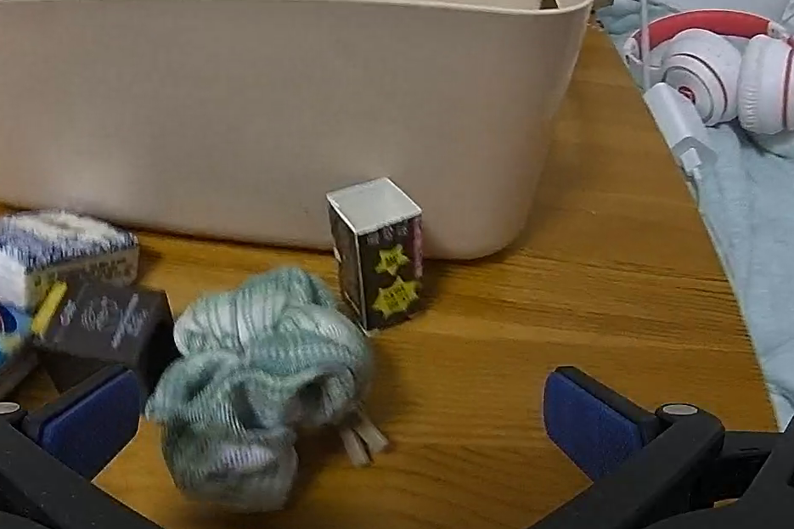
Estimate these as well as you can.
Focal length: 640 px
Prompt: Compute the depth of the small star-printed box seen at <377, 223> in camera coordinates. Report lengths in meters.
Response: It's about 0.21 m away.

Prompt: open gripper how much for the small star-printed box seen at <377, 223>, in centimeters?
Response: About 3 cm across.

